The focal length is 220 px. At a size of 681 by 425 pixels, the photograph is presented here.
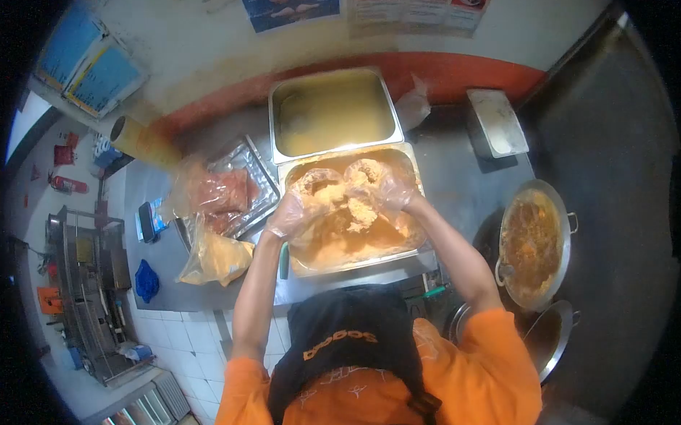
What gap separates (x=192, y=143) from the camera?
61.4 centimetres

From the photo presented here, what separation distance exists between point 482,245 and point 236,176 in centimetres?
96.1

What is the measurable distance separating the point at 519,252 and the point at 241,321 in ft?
2.744

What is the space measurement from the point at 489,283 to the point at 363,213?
10.94 inches

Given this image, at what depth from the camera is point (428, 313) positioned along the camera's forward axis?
2.452 ft

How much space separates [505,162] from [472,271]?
0.835m

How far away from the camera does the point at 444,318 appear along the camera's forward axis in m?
0.751

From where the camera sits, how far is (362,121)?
1.984ft

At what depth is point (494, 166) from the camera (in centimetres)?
83.0

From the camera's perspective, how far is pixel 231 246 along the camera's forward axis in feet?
1.739

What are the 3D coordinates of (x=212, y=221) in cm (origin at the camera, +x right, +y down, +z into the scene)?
(-38.4, 2.8, 59.3)

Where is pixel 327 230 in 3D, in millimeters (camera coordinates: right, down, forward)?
(-33, 46, 565)

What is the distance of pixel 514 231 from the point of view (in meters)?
0.589

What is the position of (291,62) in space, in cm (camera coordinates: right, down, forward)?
(-14.7, -43.7, 53.2)

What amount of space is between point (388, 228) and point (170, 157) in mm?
764

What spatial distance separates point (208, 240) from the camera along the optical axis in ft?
1.659

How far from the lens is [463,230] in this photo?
2.659 ft

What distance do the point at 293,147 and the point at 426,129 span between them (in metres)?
0.590
